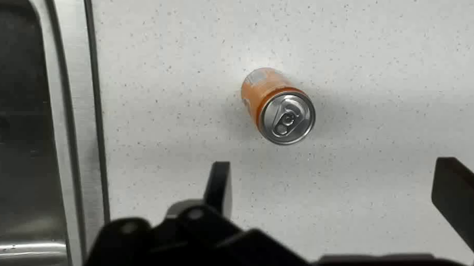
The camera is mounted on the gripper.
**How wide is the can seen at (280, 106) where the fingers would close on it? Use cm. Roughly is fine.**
Around 5 centimeters

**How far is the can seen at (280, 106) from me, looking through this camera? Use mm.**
Around 342 millimeters

